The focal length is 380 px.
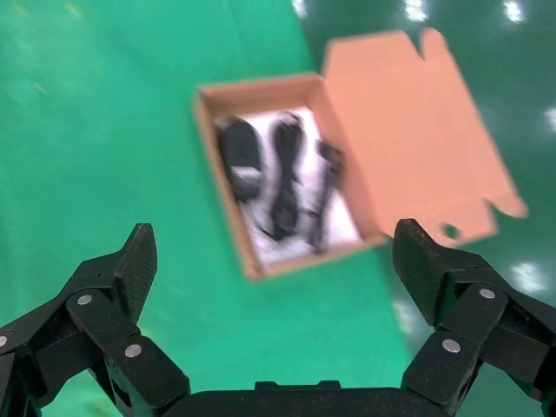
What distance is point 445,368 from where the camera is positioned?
0.078 metres

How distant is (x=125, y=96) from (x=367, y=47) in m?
0.354

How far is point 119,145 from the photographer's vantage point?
447 millimetres

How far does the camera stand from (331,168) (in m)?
0.515

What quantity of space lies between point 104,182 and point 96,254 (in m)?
0.086

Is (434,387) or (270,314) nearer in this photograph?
(434,387)

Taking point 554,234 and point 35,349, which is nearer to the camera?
point 35,349

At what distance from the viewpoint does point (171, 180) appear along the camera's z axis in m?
0.459

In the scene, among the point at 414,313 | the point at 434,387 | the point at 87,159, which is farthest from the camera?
the point at 414,313

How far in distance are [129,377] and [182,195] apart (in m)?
0.399

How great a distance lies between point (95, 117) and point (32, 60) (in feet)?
0.336

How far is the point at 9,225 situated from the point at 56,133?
11.7cm

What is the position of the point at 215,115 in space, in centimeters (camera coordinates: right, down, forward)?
(-8.6, -12.4, 50.6)

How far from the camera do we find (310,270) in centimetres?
49.2

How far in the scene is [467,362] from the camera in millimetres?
80

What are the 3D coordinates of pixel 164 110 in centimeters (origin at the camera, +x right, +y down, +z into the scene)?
(-14.8, -12.7, 48.4)

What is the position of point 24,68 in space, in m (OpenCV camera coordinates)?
(-0.303, -0.168, 0.430)

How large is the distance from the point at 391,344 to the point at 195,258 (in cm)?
28.4

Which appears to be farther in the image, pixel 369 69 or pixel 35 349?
pixel 369 69

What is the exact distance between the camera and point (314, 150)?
0.533 m

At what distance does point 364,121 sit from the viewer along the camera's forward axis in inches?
20.86

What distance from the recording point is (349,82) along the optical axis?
54.1 cm

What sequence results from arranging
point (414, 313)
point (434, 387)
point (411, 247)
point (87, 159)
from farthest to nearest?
point (414, 313) > point (87, 159) > point (411, 247) > point (434, 387)
